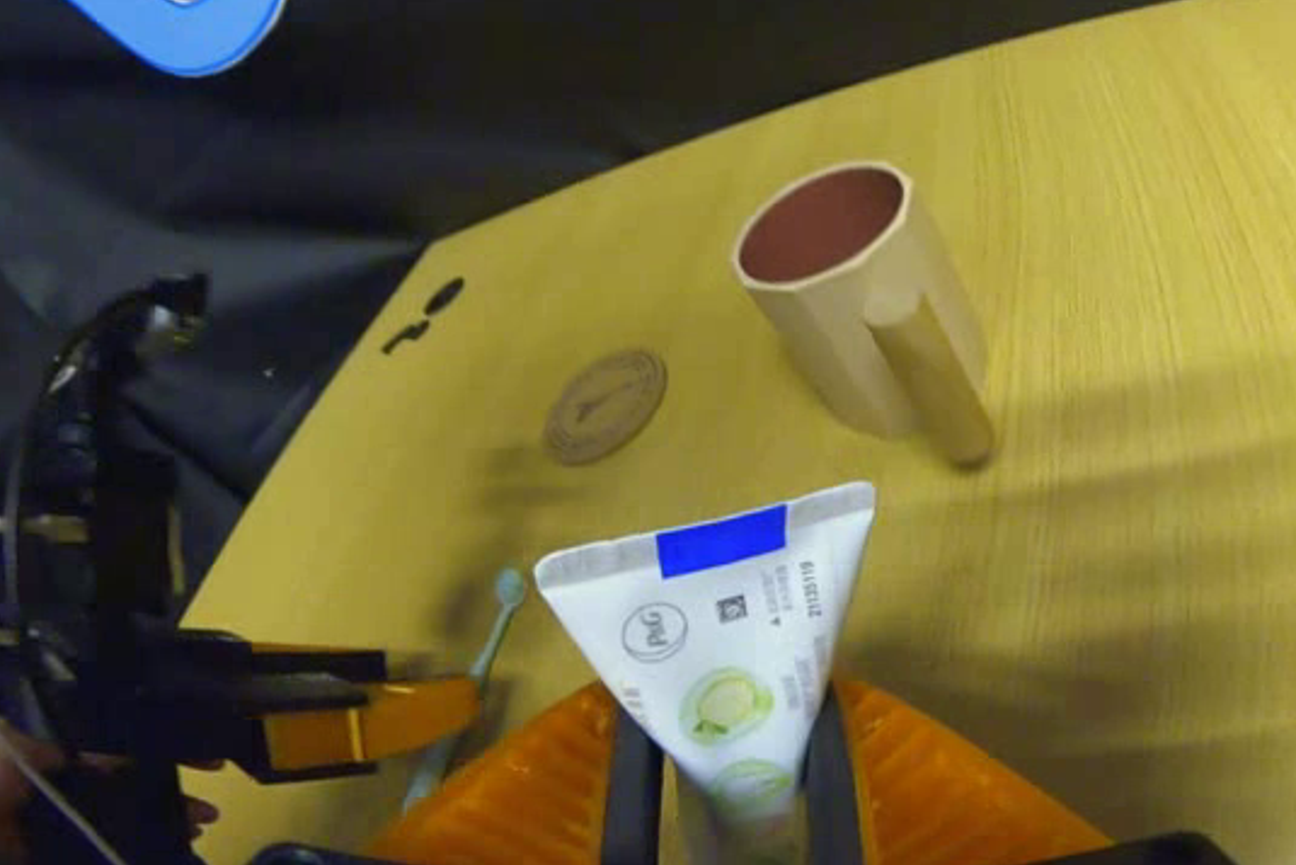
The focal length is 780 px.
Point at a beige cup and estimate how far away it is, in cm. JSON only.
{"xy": [863, 272], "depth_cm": 27.2}
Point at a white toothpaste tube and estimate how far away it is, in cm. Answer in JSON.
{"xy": [701, 606], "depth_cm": 11.4}
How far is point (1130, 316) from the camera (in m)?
0.301
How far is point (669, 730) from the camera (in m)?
0.110
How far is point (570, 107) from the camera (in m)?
0.641
